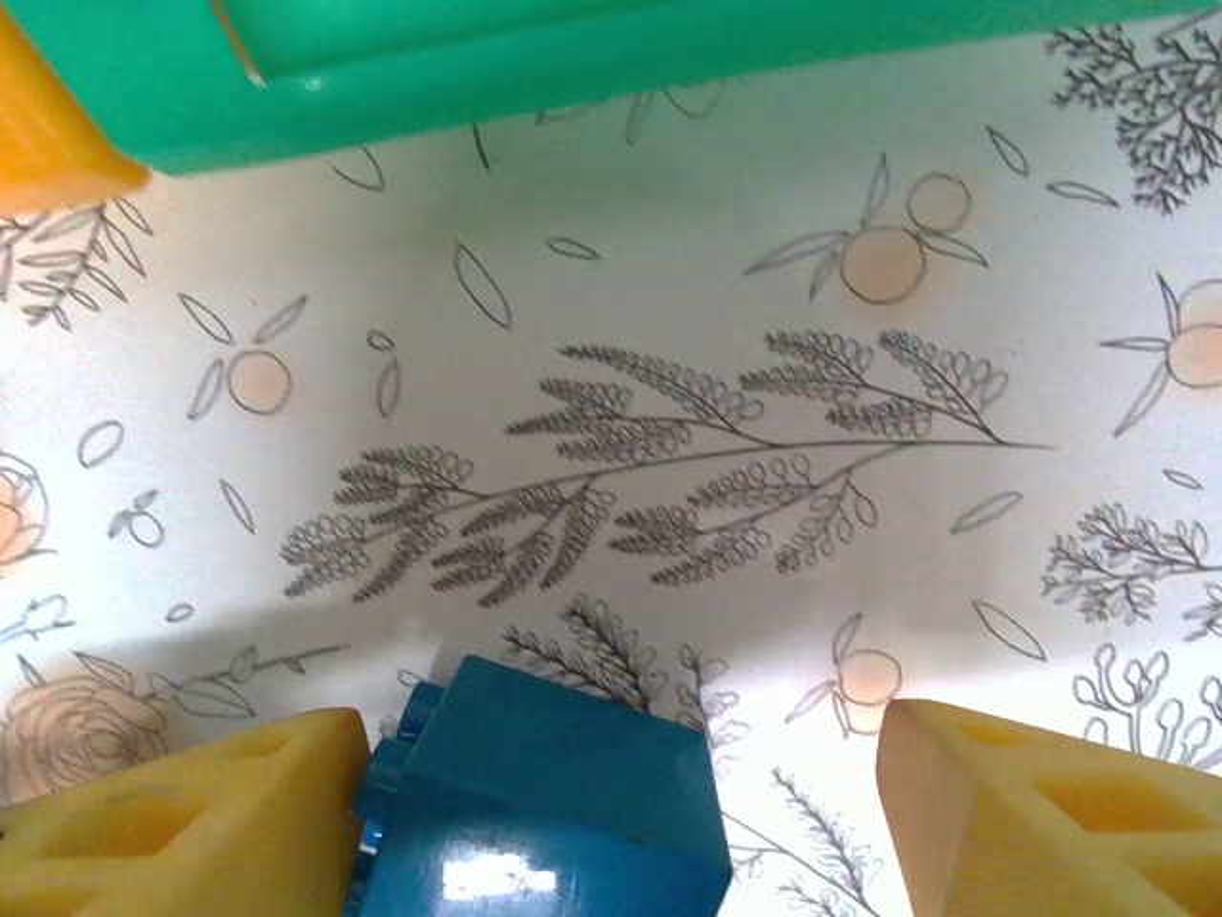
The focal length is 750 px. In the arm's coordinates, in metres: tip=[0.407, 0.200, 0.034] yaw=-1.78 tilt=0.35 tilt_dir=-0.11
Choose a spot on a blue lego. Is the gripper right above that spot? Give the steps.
Blue lego: at (545, 812)
Going straight down, the gripper lands at: (626, 737)
Gap right in the image ≈ -0.008 m
Gap up in the image ≈ -0.002 m
Image right, in the arm's axes = (cos(yaw), sin(yaw)) = (cos(-1.78), sin(-1.78)) = (-0.208, -0.978)
Image up, in the arm's axes = (-sin(yaw), cos(yaw)) = (0.978, -0.208)
Move = gap right × image right + gap up × image up = -0.008 × (-0.208, -0.978) + (-0.002) × (0.978, -0.208) = (0.000, 0.008) m
Target = tip + move = (0.407, 0.200) + (0.000, 0.008) = (0.407, 0.208) m
Distance to move = √(0.000² + 0.008²) = 0.008 m
Lined up (within 0.02 m)? 0.008 < 0.02, so yes
